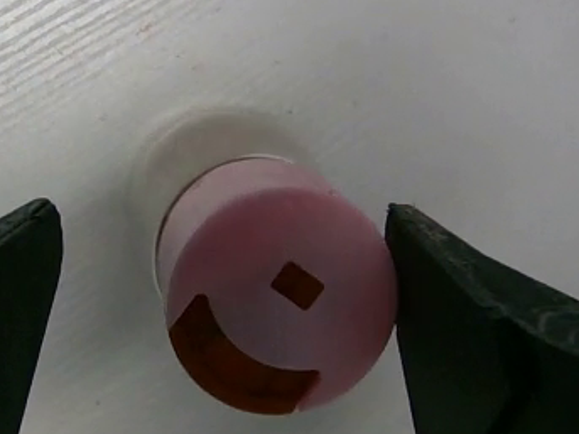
Query: Is the pink cap at (277, 277) found on the right side of the jaws from the camera's view?
Result: yes
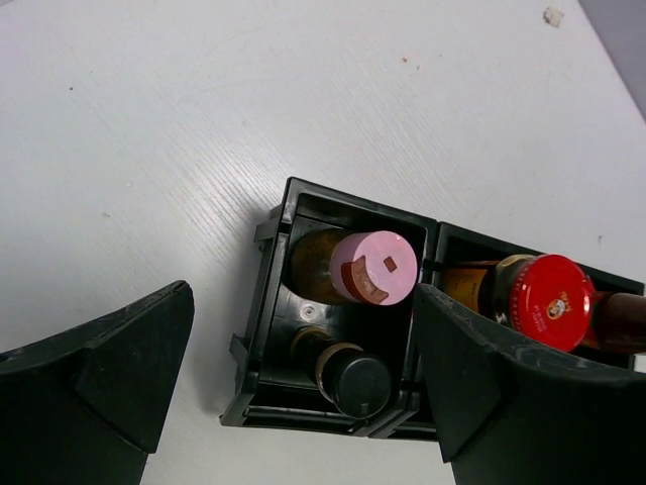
Query: Is the jar at (537, 295) found on the right side of the jaws from the camera's view?
Result: yes
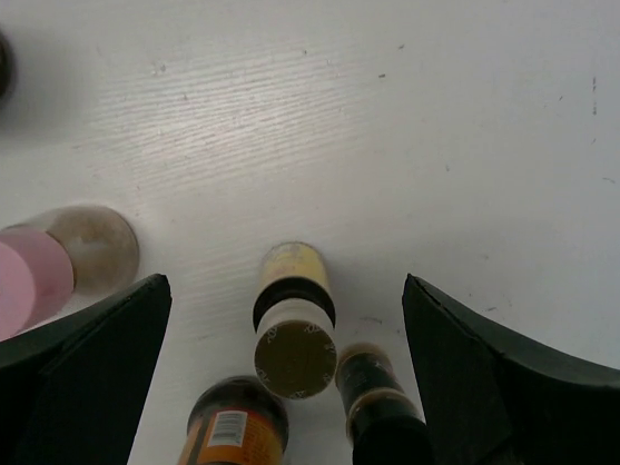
Query: Is the pink cap at (10, 276) found on the right side of the jaws from the camera's view?
Result: no
